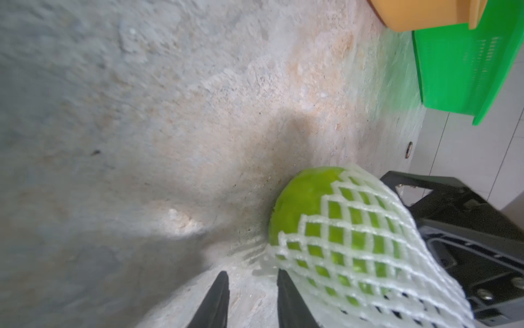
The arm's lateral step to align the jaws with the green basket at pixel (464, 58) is 0.280 m right.
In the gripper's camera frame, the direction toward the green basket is up.
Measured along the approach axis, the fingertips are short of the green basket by 0.219 m.
